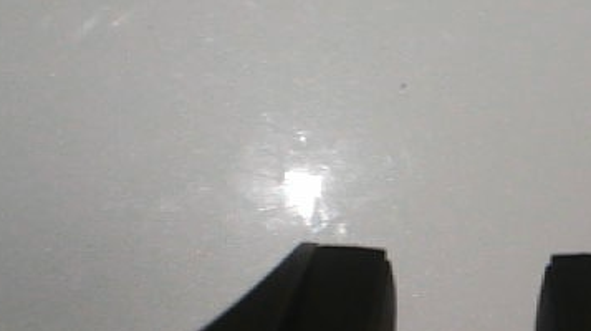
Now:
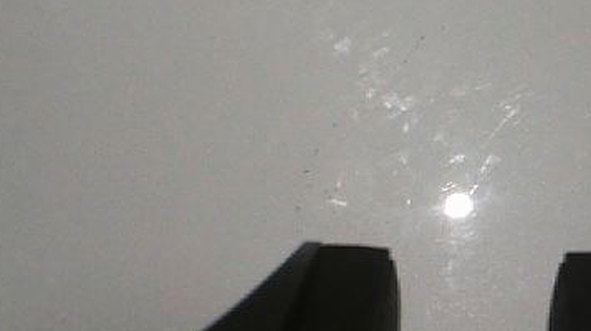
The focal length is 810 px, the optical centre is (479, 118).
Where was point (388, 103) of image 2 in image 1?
out of view
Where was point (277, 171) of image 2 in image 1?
out of view
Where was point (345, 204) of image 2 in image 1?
out of view
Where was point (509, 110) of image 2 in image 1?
out of view
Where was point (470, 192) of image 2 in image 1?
out of view
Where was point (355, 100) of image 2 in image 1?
out of view
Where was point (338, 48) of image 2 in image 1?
out of view
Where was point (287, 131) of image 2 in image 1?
out of view
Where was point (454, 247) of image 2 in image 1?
out of view
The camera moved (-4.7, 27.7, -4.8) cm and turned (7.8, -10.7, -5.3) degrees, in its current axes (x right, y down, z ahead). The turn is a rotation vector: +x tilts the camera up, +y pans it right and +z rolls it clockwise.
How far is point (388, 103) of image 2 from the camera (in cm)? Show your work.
In image 1: out of view, so can't triangulate
Estimated depth: about 41.7 cm
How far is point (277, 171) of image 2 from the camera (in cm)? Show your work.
In image 1: out of view, so can't triangulate
Estimated depth: about 39.9 cm
